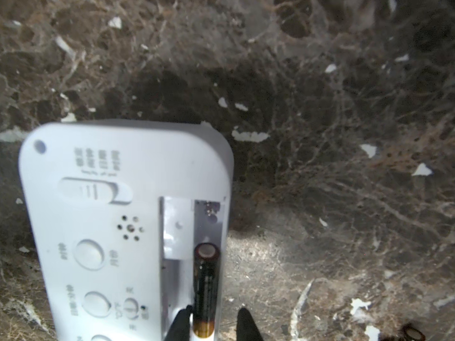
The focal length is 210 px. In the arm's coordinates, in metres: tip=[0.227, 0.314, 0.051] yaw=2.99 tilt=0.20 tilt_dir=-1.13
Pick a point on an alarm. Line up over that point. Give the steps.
Alarm: pixel (108, 229)
Where the gripper would land: (212, 316)
Gap right in the image: about -0.038 m
Gap up in the image: about 0.042 m
Image right, in the arm's axes = (cos(yaw), sin(yaw)) = (cos(2.99), sin(2.99)) = (-0.989, 0.151)
Image up, in the arm's axes = (-sin(yaw), cos(yaw)) = (-0.151, -0.989)
Move = gap right * image right + gap up * image up = -0.038 * (-0.989, 0.151) + 0.042 * (-0.151, -0.989) = (0.031, -0.047) m
Target = tip + move = (0.227, 0.314) + (0.031, -0.047) = (0.258, 0.267) m
Length of the move = sqrt(0.031^2 + (-0.047)^2) = 0.056 m
Already lined up (within 0.02 m)? 0.056 >= 0.02, so no
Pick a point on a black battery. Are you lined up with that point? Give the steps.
Black battery: pixel (206, 282)
Where the gripper would land: (212, 316)
Gap right in the image: about -0.001 m
Gap up in the image: about 0.023 m
Image right, in the arm's axes = (cos(yaw), sin(yaw)) = (cos(2.99), sin(2.99)) = (-0.989, 0.151)
Image up, in the arm's axes = (-sin(yaw), cos(yaw)) = (-0.151, -0.989)
Move = gap right * image right + gap up * image up = -0.001 * (-0.989, 0.151) + 0.023 * (-0.151, -0.989) = (-0.002, -0.023) m
Target = tip + move = (0.227, 0.314) + (-0.002, -0.023) = (0.225, 0.291) m
Length of the move = sqrt((-0.002)^2 + (-0.023)^2) = 0.023 m
Lined up (within 0.02 m)? 0.023 >= 0.02, so no
